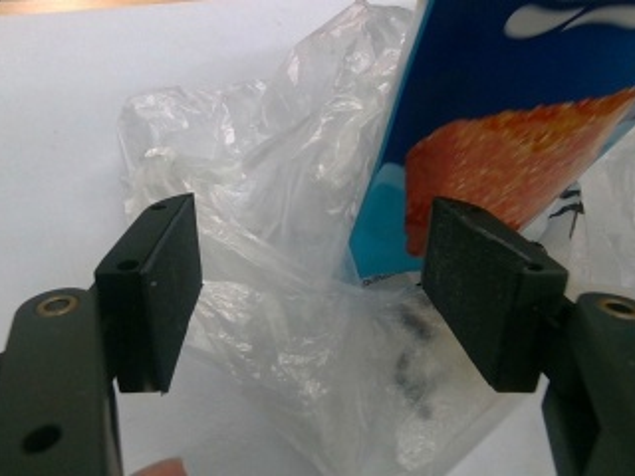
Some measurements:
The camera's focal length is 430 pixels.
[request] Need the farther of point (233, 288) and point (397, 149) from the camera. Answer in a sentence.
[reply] Point (233, 288) sits farther back.
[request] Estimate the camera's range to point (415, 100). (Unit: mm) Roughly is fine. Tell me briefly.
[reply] Maybe 123mm.
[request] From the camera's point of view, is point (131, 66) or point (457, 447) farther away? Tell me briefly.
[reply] Point (131, 66).
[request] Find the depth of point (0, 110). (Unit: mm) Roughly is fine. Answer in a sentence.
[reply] Point (0, 110) sits about 242mm away.
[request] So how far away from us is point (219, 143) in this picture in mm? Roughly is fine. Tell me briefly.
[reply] Somewhere near 255mm.
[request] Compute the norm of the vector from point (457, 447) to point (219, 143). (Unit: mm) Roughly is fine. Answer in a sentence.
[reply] It comes to 199mm.
